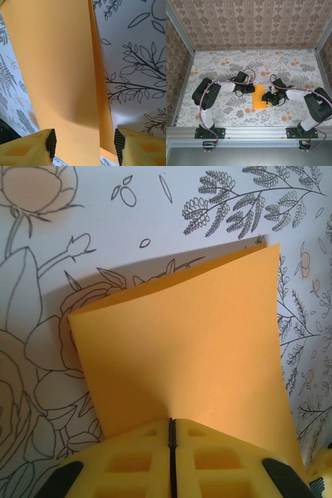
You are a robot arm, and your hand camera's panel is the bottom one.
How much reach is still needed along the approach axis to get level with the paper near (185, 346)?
Around 1.3 centimeters to go.
